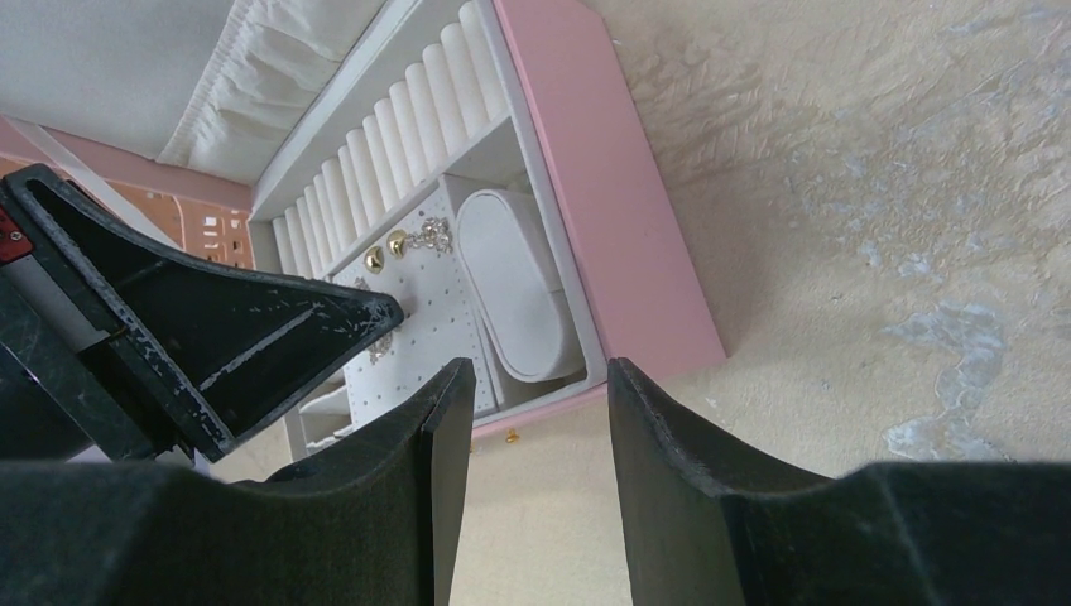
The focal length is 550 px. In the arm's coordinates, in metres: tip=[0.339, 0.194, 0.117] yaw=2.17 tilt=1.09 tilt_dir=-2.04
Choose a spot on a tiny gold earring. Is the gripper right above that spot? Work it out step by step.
Tiny gold earring: at (373, 258)
Where the gripper would land: (666, 352)
Offset right in the picture ≈ -0.133 m
Offset up in the picture ≈ 0.040 m
Picture right, in the arm's axes = (cos(yaw), sin(yaw)) = (cos(2.17), sin(2.17)) = (-0.564, 0.826)
Picture up, in the arm's axes = (-sin(yaw), cos(yaw)) = (-0.826, -0.564)
Move = offset right × picture right + offset up × picture up = -0.133 × (-0.564, 0.826) + 0.040 × (-0.826, -0.564) = (0.042, -0.132) m
Goal = tip + move = (0.339, 0.194) + (0.042, -0.132) = (0.381, 0.062) m
Distance to move = √(0.042² + (-0.132)²) = 0.139 m
Lined up (within 0.02 m)? 0.139 ≥ 0.02, so no
